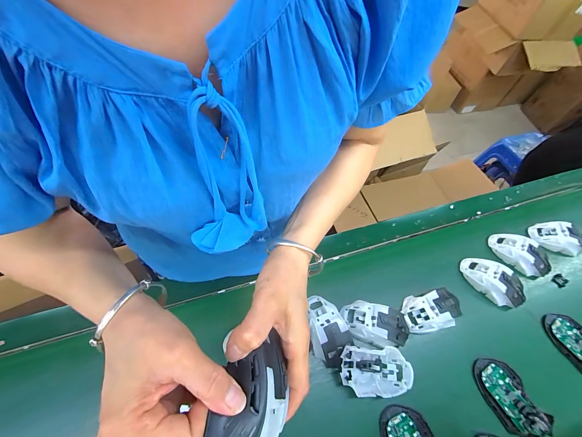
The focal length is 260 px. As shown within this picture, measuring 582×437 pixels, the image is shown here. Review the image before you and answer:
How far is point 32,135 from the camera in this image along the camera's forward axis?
134 mm

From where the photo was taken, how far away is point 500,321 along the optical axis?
0.476 meters

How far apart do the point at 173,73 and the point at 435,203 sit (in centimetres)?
113.8

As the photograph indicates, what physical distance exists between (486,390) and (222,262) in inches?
18.34

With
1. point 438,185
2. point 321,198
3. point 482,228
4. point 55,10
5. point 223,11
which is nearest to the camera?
point 55,10

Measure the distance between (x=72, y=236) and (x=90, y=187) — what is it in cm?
11.6

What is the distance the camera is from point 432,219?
58.4 centimetres

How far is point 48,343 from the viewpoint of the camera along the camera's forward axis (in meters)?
0.408

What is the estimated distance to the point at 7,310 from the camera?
439 mm

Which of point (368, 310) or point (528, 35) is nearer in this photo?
point (368, 310)

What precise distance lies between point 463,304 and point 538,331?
0.141 metres

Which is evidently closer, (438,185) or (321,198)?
(321,198)

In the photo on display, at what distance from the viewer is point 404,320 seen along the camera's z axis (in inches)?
17.81

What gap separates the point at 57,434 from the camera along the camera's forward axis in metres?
0.353

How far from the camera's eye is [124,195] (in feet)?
0.573

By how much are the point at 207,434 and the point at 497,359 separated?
1.627 feet

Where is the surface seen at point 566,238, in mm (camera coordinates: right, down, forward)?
(579, 42, 536)

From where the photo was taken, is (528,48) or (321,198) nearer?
(321,198)

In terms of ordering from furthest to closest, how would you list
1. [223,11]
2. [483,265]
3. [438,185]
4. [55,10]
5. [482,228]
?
1. [438,185]
2. [482,228]
3. [483,265]
4. [223,11]
5. [55,10]

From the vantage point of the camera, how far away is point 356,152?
0.307 metres

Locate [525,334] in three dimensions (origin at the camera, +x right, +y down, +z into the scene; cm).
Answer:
(43.0, 21.2, 46.8)

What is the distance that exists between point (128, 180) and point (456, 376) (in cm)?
53.5

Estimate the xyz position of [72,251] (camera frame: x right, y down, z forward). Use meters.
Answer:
(-0.191, 0.029, 0.223)
